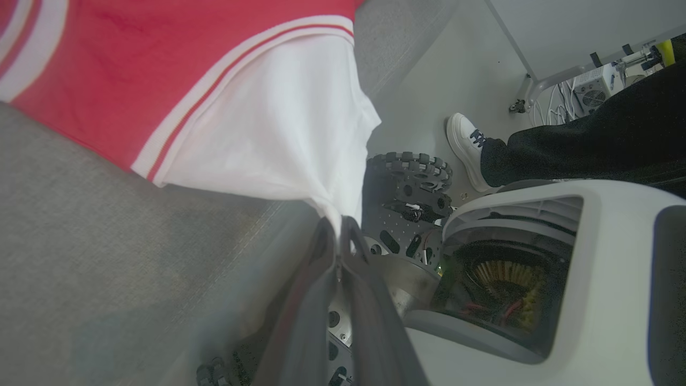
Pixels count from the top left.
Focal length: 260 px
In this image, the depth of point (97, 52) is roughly 0.135 m.
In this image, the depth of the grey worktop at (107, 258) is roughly 0.138 m.
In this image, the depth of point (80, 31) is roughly 0.131 m.
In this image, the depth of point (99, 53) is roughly 0.135 m.
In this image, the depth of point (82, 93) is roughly 0.134 m.
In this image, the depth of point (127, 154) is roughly 0.142 m.
